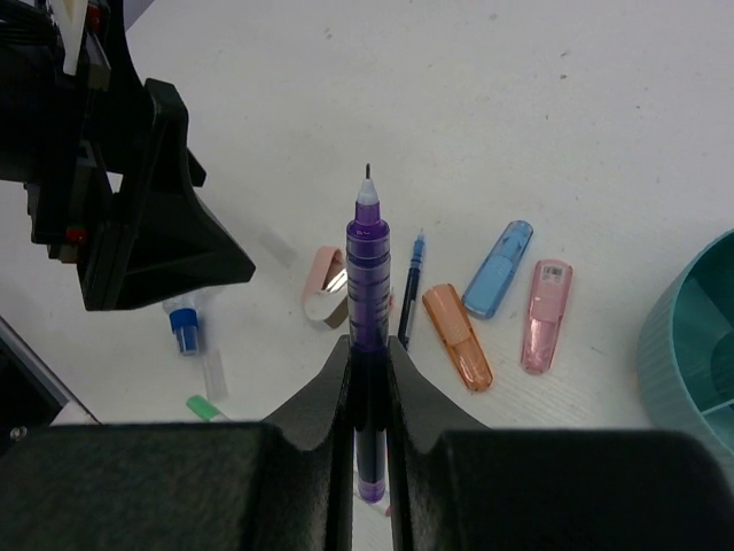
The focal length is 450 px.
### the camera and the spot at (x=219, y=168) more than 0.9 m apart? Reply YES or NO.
NO.

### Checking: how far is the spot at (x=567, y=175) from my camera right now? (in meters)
0.373

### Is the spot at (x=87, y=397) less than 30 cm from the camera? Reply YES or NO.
NO.

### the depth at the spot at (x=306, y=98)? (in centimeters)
48.1

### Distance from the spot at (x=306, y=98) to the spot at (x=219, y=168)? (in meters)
0.119

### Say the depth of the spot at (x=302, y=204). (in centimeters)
43.0

